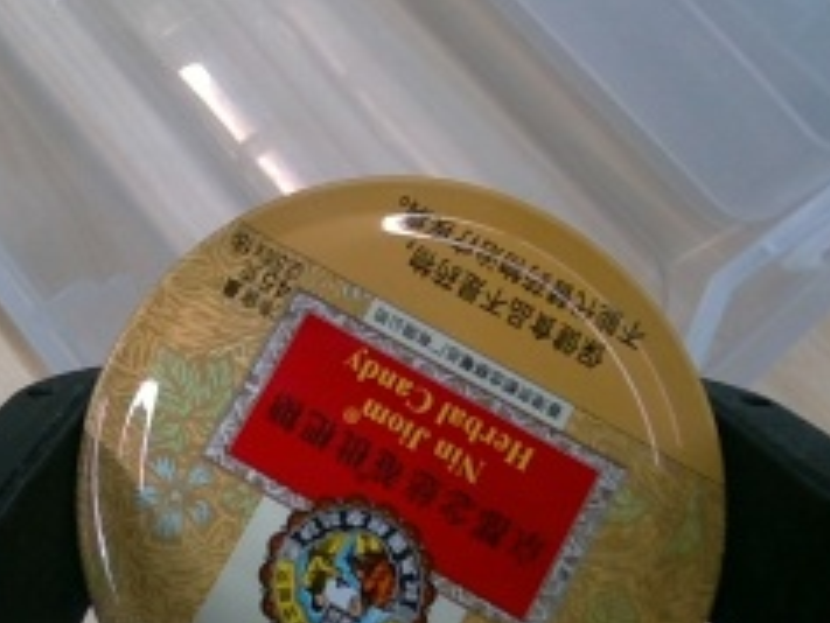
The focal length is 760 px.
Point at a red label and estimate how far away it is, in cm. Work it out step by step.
Location: (355, 432)
Edge pixels: (271, 381), (557, 544)
Size in the image = sqrt((557 - 271)**2 + (544 - 381)**2) = 329 px
True size ~ 3.4 cm
Distance from the camera = focal length * true size / size in the image = 760 * 3.4 / 329 = 7.9 cm
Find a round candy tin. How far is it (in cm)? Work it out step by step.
Location: (404, 505)
Edge pixels: (82, 476), (719, 476)
Size in the image = 719 - 82 = 637 px
True size ~ 6.7 cm
Distance from the camera = focal length * true size / size in the image = 760 * 6.7 / 637 = 8.0 cm
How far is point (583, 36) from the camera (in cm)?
29.2
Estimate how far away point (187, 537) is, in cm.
7.9
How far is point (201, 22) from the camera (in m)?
0.284
